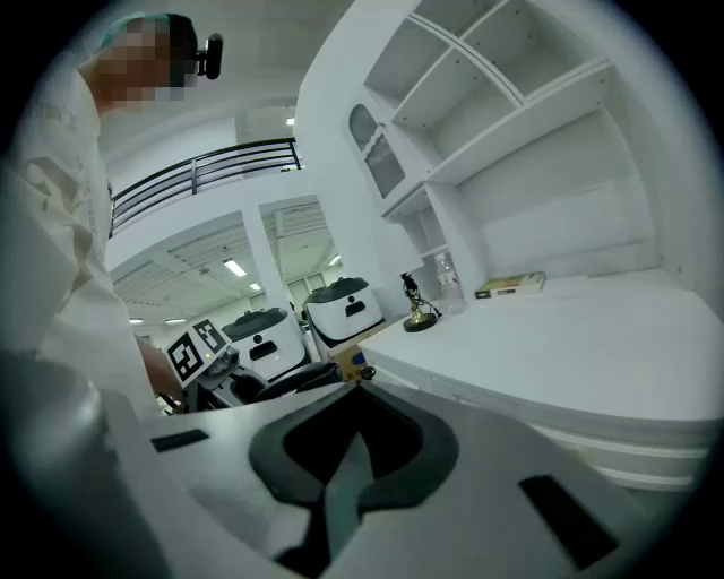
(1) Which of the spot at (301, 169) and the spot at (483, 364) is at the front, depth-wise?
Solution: The spot at (483, 364)
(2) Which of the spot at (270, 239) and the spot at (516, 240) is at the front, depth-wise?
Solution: The spot at (516, 240)
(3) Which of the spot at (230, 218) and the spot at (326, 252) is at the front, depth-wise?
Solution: The spot at (230, 218)
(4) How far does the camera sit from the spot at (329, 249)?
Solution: ~12.6 ft
